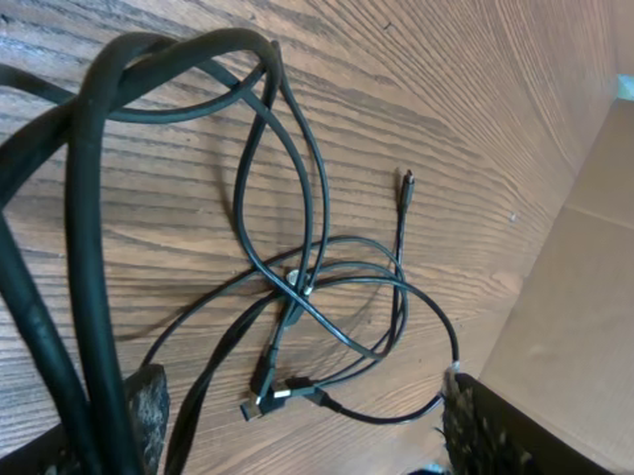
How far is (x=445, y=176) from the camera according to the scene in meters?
0.385

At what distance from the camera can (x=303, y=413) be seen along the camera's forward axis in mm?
365

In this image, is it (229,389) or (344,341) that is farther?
(344,341)

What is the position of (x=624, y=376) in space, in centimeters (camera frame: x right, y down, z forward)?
(52.6, 23.9, 73.2)

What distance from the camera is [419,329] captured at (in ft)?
1.623

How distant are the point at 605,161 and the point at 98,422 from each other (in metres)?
0.926

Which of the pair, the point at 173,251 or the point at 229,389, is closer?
the point at 173,251

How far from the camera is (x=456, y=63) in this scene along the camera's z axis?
0.323 metres

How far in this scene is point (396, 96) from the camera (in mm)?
283

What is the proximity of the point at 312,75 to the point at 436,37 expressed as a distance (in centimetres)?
12.0

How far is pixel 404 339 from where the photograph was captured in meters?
0.472

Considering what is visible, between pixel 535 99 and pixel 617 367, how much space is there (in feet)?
1.762

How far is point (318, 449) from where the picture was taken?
0.419 meters

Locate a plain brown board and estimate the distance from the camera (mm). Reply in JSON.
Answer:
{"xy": [629, 264], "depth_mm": 746}

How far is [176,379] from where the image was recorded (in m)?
0.236

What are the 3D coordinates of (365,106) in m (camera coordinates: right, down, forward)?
(0.029, -0.080, 0.263)

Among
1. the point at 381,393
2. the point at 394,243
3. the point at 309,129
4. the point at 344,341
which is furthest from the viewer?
the point at 381,393

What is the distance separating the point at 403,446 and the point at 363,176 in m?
0.520
